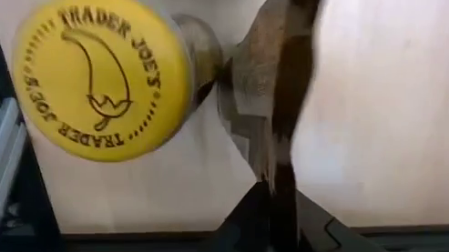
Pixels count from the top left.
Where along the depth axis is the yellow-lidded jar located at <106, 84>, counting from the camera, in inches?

3.2 in.

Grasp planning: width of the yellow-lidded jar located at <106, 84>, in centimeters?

5.0 cm.

